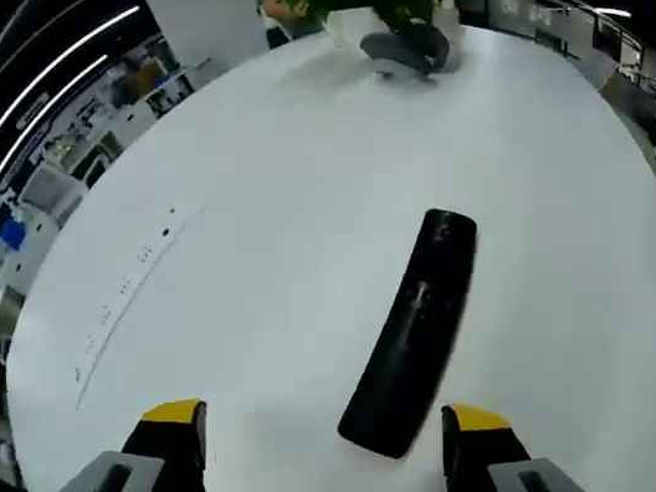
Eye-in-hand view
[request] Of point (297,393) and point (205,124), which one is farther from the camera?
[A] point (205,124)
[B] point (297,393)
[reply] A
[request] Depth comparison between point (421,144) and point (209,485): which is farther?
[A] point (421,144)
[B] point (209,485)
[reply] A
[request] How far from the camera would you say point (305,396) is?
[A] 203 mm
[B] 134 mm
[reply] B
